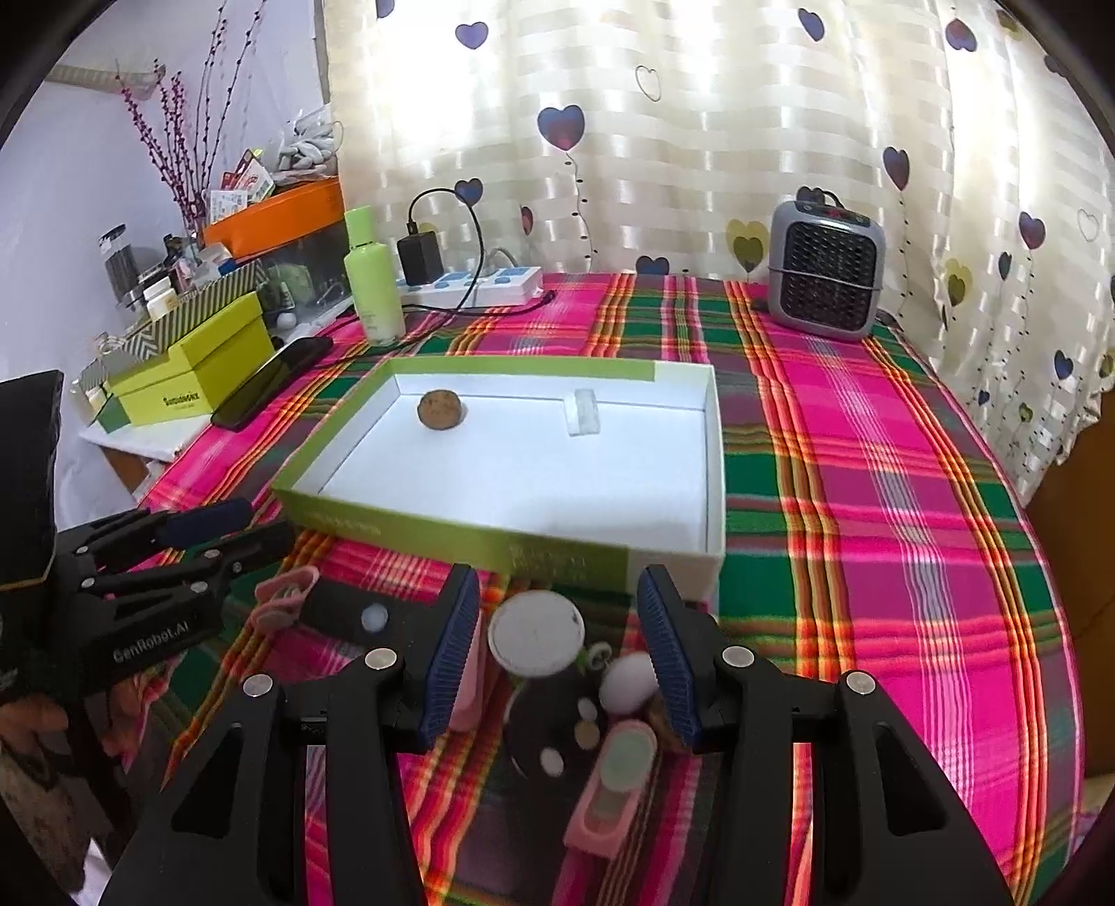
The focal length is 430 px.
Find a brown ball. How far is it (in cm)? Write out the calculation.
Location: (439, 410)
Endpoints: (417, 410), (463, 410)
Size in pixels = 463 - 417 = 46 px
True size ≈ 3.1 cm
Depth = focal length × true size / size in pixels = 430 × 3.1 / 46 = 29.0 cm
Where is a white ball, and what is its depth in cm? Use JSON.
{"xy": [628, 684], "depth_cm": 13.4}
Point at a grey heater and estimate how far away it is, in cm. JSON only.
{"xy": [826, 249], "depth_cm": 29.6}
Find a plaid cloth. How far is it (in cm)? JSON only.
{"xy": [884, 548], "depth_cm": 17.4}
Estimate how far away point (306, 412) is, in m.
0.340
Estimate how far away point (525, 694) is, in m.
0.126
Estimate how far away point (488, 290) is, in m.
0.455
